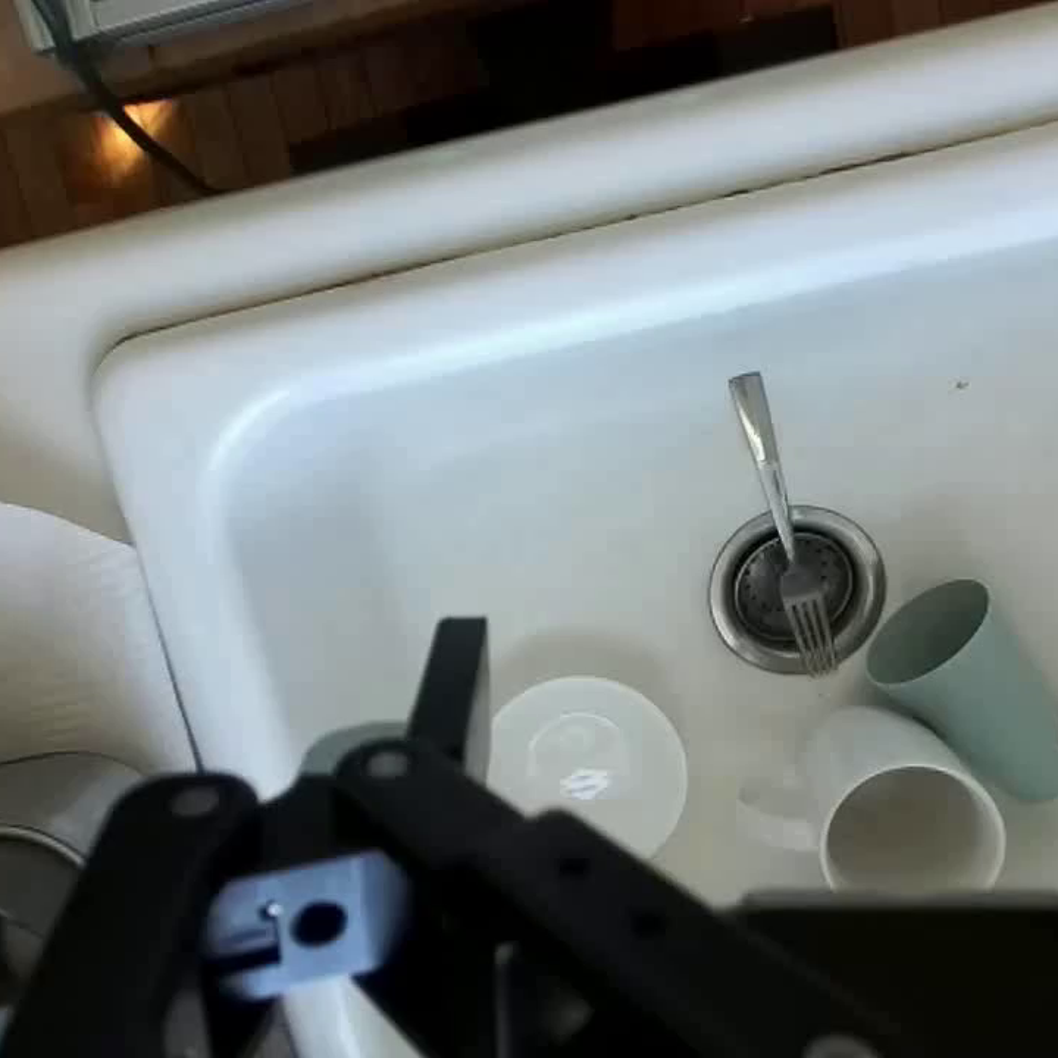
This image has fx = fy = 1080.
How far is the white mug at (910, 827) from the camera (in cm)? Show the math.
Actual size ~ 13.4 cm
Opposite edges: (799, 755), (992, 881)
Apparent size = sqrt((992 - 799)**2 + (881 - 755)**2) = 230 px
Distance = focal length * actual size / apparent size = 1080 * 13.4 / 230 = 62.9 cm
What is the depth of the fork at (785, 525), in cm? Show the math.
Actual size ~ 20.5 cm
Opposite edges: (748, 374), (822, 675)
Apparent size = sqrt((822 - 748)**2 + (675 - 374)**2) = 310 px
Distance = focal length * actual size / apparent size = 1080 * 20.5 / 310 = 71.4 cm
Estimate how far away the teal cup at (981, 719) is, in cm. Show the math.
Actual size ~ 14.8 cm
Opposite edges: (909, 603), (1033, 801)
Apparent size = sqrt((1033 - 909)**2 + (801 - 603)**2) = 234 px
Distance = focal length * actual size / apparent size = 1080 * 14.8 / 234 = 68.3 cm
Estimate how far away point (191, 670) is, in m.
0.498
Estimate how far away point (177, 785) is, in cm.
10.8
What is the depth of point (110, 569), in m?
0.477
